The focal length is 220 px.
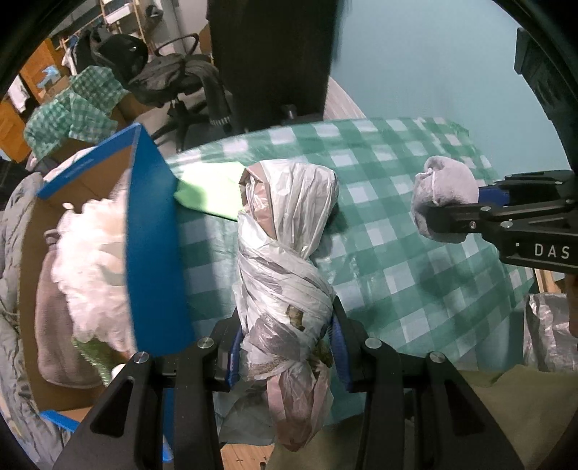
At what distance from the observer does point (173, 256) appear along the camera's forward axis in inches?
8.43

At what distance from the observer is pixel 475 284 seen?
0.737 ft

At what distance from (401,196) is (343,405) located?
26.9 cm

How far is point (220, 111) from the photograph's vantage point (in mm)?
1029

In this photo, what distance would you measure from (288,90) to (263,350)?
1123mm

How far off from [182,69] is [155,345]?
1080 millimetres

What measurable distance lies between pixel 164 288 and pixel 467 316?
0.353 metres

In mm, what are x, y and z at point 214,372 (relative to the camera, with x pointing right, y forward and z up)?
(-26, 67, -46)

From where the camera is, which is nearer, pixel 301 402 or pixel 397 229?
pixel 301 402

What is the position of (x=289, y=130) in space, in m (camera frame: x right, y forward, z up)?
(0.004, 0.307, 0.172)

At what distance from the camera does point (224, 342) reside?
79 mm

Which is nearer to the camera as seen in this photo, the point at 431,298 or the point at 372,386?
the point at 372,386

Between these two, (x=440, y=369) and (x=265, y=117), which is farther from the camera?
(x=265, y=117)

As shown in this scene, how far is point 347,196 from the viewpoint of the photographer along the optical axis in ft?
0.884

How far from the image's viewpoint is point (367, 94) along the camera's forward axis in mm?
652

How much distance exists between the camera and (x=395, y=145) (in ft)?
0.999

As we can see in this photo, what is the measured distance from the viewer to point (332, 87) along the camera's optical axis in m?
0.866

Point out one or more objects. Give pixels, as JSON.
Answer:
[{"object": "grey-brown cloth", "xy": [58, 343]}]
